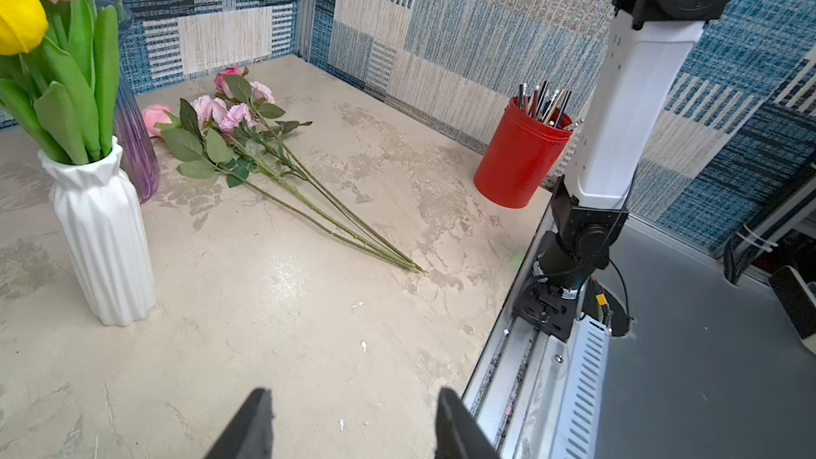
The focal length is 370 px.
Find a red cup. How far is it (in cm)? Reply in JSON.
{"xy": [525, 147], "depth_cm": 59.6}
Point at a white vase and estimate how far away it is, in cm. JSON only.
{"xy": [94, 193], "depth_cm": 28.0}
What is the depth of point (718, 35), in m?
0.559
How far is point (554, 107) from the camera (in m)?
0.618
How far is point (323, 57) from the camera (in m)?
1.033
